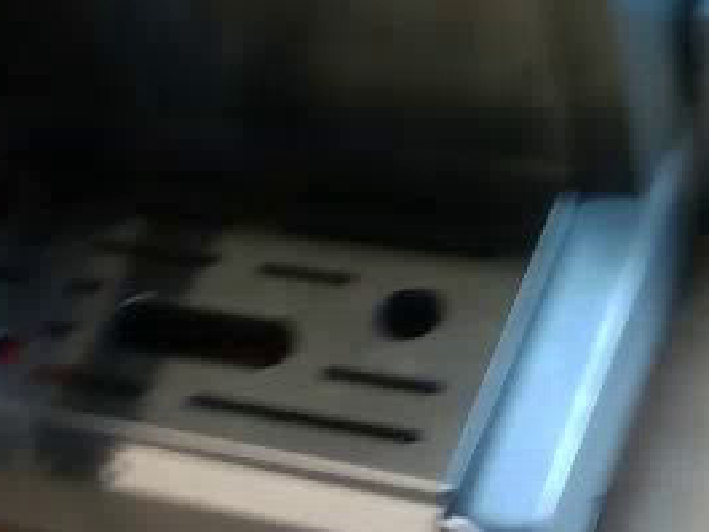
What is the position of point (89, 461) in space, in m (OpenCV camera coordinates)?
(-0.069, 0.051, 0.432)

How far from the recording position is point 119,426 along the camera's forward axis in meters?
0.434

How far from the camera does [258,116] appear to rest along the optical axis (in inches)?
19.39

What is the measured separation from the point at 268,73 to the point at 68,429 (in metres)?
0.117

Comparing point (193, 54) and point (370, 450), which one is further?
point (193, 54)

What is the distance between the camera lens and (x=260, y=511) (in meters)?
0.408

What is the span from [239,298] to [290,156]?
0.055 m

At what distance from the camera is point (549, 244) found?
0.442 metres

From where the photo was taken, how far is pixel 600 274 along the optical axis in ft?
1.433

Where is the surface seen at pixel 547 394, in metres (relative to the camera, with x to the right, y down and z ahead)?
(0.049, 0.033, 0.412)

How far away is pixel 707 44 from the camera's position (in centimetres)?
46.3

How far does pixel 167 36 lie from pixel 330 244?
0.078 m

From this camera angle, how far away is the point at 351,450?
0.410m

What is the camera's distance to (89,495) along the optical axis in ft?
1.428

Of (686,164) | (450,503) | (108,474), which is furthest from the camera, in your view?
(686,164)

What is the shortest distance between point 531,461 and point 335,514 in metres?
0.050

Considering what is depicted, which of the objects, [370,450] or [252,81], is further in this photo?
[252,81]

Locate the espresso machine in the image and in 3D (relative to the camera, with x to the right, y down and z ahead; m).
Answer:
[520, 351], at (0.043, 0.022, 0.421)
